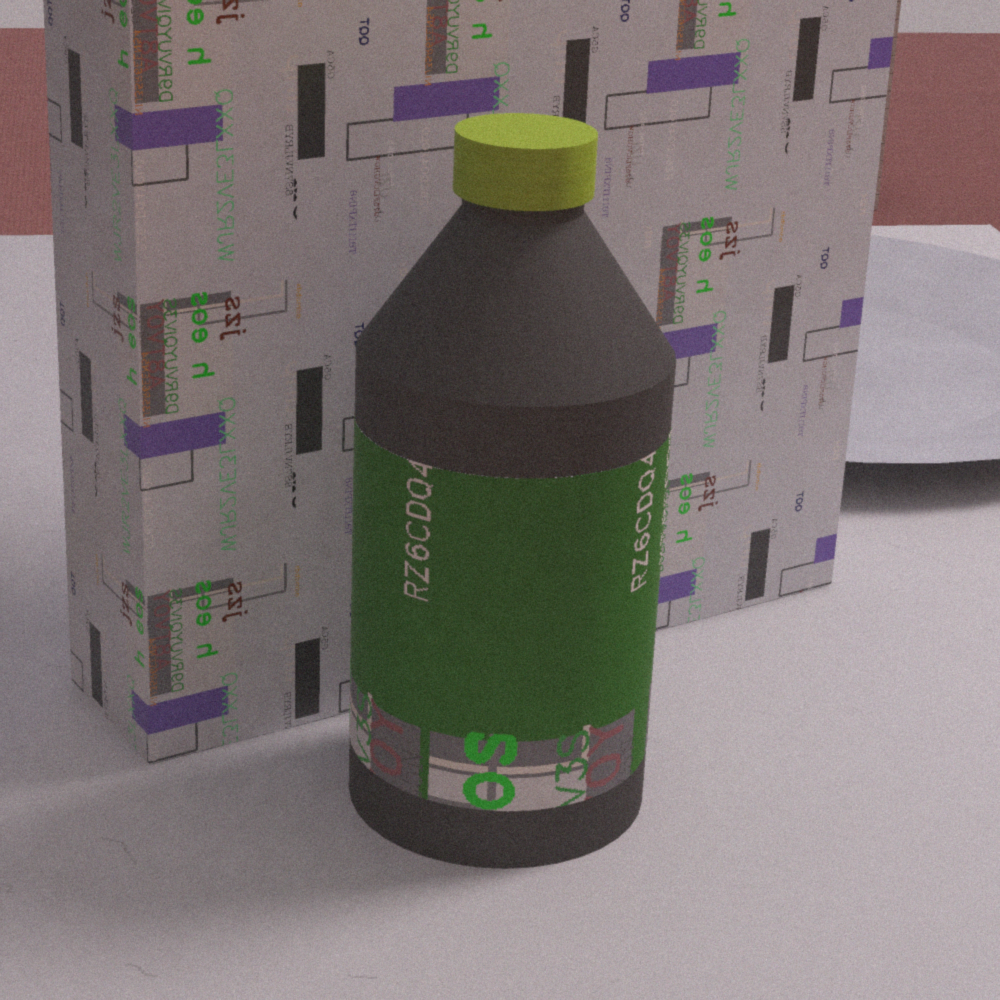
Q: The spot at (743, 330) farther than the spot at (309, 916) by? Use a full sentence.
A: Along the optical axis, the spot at (743, 330) lies beyond the spot at (309, 916) by 10.7 cm.
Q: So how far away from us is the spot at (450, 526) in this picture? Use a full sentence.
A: Along the camera's viewing axis, the spot at (450, 526) is 45.8 cm out.
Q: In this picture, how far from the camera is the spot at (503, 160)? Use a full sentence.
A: The spot at (503, 160) has a depth from the camera of 44.6 cm.
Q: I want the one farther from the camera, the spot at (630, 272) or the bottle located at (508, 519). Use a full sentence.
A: As for the spot at (630, 272) and the bottle located at (508, 519), the farther away is the spot at (630, 272).
